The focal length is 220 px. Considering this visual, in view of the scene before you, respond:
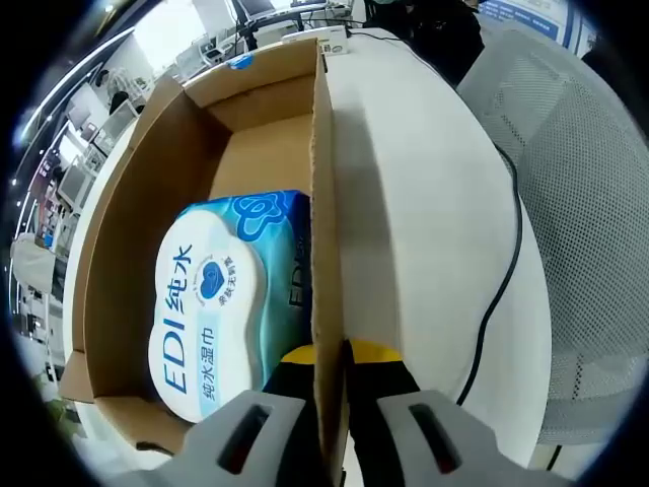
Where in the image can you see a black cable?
[508, 274]

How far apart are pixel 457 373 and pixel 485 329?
3.4 centimetres

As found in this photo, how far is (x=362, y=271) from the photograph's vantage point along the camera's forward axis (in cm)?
13.5

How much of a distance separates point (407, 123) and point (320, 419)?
23.4 cm

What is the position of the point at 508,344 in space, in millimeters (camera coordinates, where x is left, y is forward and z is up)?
(-119, 100, -67)

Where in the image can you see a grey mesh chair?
(583, 203)

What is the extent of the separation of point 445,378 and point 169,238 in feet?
0.595

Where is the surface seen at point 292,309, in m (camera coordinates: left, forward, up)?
(0.020, 0.091, -0.028)

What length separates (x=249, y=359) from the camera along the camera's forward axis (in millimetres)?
67

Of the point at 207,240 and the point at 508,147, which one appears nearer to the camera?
the point at 207,240

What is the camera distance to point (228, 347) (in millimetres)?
69

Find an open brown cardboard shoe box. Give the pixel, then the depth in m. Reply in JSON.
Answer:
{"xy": [266, 160], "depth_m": 0.182}

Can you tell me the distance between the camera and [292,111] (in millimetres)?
196

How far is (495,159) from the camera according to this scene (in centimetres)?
15.5

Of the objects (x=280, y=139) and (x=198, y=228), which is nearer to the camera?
(x=198, y=228)

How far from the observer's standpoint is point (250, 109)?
18.3cm

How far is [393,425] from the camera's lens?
0.044m

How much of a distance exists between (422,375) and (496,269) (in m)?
0.089

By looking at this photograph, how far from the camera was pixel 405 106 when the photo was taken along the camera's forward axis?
19.3 cm

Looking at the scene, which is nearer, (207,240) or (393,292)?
(207,240)
